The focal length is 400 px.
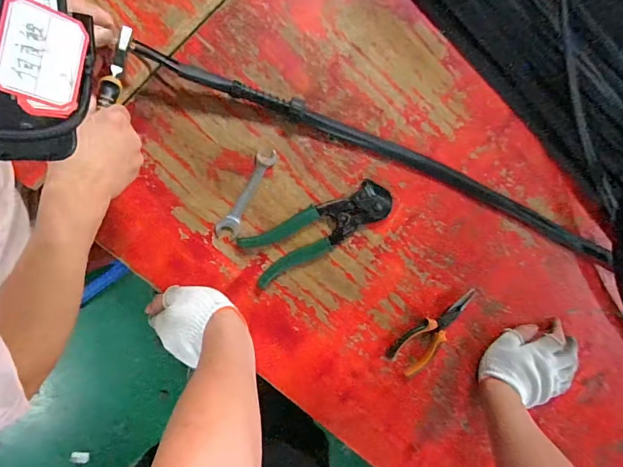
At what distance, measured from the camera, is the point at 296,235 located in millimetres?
565

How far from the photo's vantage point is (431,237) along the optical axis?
23.60 inches

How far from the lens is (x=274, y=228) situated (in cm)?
55.9

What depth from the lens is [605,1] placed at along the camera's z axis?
1.637ft

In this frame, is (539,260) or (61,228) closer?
(61,228)

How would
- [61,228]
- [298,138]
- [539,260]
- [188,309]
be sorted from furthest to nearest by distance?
[539,260] → [298,138] → [188,309] → [61,228]

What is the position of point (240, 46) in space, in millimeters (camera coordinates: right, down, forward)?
(-97, -256, 549)

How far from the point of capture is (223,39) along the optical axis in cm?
54.4

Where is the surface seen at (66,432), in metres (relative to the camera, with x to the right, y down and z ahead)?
(-0.765, 0.621, 1.255)

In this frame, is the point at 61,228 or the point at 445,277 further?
the point at 445,277

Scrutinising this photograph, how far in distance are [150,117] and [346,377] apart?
450 mm

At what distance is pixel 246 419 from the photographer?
1.138 ft

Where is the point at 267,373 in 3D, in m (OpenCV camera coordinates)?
(-0.063, 0.199, 0.570)

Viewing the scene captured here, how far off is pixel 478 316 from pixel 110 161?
54.2 centimetres

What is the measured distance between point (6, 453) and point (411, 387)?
131.7cm

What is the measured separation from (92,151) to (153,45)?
23.3 centimetres

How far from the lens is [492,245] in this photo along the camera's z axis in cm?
61.6

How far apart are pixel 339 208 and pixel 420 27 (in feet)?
0.97

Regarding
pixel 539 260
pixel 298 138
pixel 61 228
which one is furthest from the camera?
pixel 539 260

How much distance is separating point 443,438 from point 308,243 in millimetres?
363

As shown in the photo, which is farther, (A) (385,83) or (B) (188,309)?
(A) (385,83)

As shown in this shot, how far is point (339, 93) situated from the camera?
0.57 metres

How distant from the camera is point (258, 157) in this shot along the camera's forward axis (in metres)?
0.56
